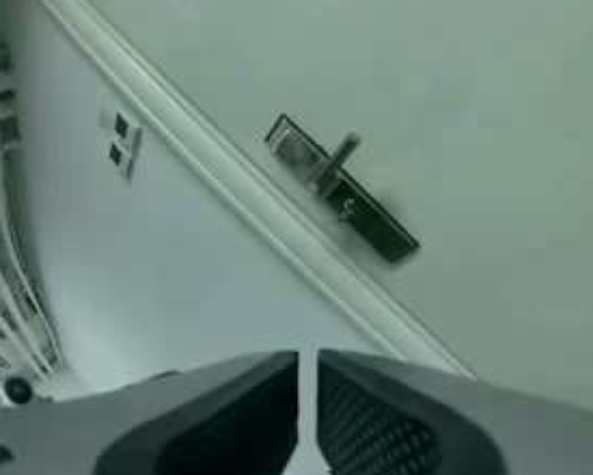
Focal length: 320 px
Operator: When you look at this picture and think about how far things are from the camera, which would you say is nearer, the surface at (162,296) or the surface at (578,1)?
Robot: The closer one is the surface at (578,1).
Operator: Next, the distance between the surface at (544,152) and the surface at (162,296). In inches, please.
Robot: My estimate is 45 in.
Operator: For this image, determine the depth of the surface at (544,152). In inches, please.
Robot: Depth: 14 in.
